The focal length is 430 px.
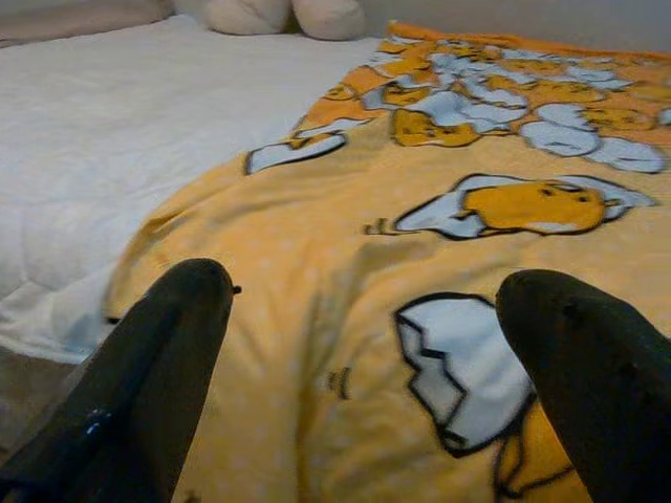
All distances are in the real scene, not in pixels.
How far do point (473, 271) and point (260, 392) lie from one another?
0.187 m

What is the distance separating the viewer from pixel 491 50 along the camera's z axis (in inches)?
42.34

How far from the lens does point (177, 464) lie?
0.072 meters

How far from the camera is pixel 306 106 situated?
0.706m

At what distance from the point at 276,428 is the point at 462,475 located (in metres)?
0.132

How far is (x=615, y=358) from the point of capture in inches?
2.58

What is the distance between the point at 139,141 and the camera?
57.7 cm

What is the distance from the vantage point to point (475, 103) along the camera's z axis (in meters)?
0.722

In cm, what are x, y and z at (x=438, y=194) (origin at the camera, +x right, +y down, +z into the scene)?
(10.6, -5.3, 42.9)

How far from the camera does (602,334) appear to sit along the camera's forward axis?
6.9 cm

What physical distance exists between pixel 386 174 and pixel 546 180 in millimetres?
172

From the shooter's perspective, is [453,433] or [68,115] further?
[68,115]

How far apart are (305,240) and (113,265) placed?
0.583ft

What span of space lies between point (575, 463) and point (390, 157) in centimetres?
45.3

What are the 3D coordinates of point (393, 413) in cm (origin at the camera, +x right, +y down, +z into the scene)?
(4.2, 11.7, 29.7)

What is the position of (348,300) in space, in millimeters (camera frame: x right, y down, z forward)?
(11, 40, 321)

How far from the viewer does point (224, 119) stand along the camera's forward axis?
651 mm

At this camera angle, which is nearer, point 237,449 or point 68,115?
point 237,449

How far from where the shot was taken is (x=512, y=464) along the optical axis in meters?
0.278

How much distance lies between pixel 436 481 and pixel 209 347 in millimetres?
267

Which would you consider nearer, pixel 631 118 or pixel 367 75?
pixel 631 118

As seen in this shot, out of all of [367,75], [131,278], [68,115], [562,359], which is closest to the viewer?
[562,359]

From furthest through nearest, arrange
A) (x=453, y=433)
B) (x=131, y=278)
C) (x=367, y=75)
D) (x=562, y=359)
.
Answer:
(x=367, y=75), (x=131, y=278), (x=453, y=433), (x=562, y=359)
